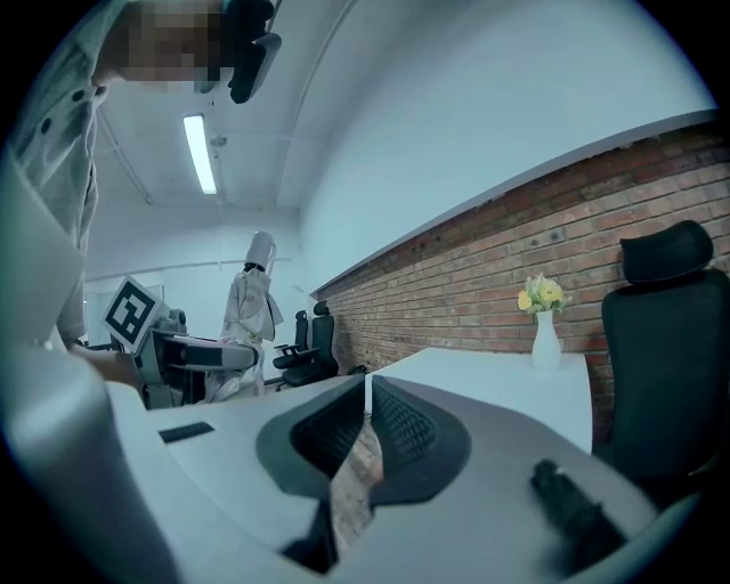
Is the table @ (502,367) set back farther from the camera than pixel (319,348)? no
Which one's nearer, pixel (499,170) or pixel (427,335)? It's pixel (499,170).
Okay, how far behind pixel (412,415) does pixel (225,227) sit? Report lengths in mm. by 2406 millimetres
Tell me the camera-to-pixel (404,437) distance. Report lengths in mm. 70 millimetres from the camera.
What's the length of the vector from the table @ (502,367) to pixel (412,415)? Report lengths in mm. ~729 millimetres
